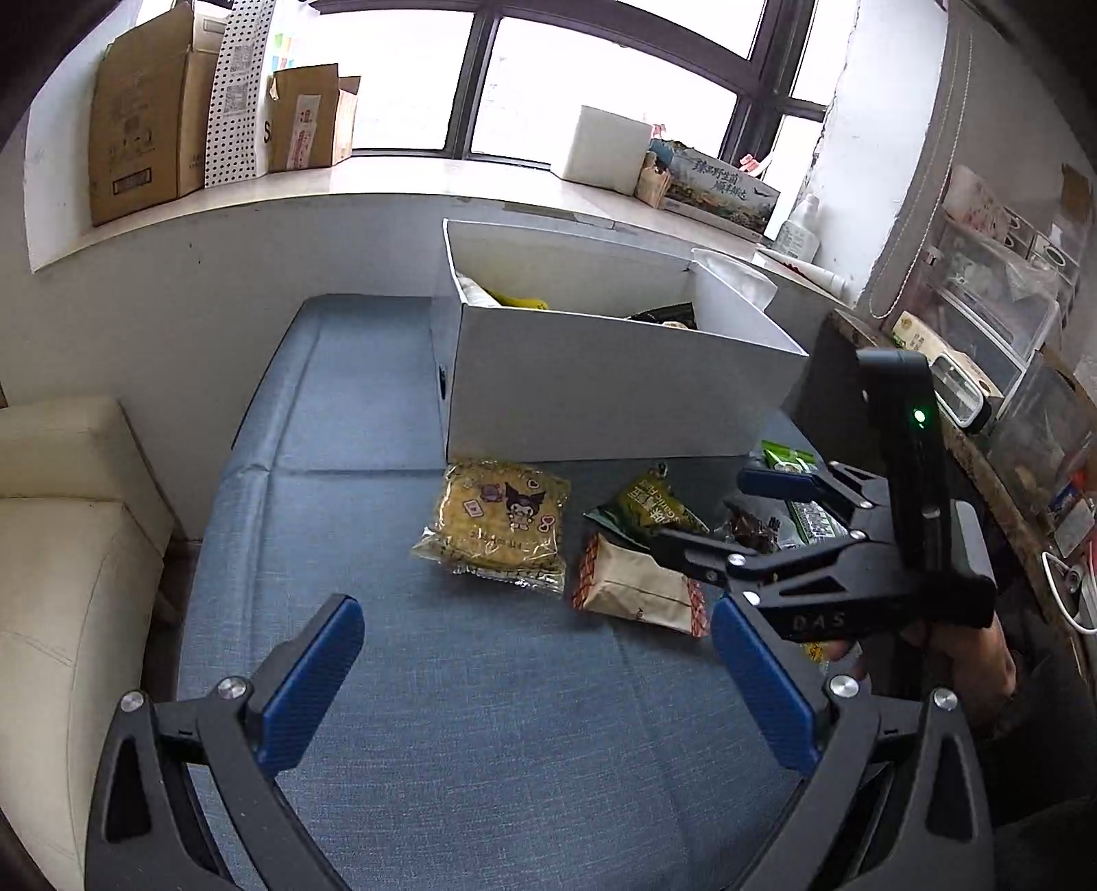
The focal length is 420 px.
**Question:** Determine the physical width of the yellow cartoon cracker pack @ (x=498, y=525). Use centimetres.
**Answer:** 7.5 cm

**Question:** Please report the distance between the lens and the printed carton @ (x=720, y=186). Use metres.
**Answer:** 0.683 m

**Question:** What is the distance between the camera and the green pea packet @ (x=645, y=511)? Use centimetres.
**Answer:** 26.1 cm

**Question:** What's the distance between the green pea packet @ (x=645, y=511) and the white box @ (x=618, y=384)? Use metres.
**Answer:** 0.085 m

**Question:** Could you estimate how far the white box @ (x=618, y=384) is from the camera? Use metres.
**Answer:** 0.272 m

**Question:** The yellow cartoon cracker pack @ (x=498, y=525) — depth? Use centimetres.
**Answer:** 24.3 cm

